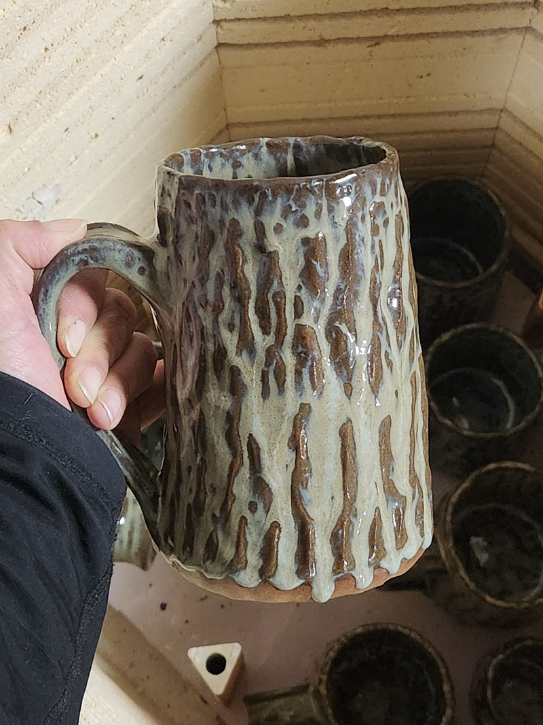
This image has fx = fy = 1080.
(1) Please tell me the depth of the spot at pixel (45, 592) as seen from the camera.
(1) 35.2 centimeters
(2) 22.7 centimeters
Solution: 1
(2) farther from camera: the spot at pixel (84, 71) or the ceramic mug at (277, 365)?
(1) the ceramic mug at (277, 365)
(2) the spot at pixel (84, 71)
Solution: 2
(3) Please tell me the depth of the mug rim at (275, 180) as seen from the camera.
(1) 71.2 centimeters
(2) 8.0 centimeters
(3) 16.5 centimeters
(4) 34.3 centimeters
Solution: 4
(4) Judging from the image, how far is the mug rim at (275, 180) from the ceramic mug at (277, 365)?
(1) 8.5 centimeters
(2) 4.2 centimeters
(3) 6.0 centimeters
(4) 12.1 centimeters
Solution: 3
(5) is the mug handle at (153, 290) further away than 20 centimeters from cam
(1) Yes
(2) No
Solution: 1
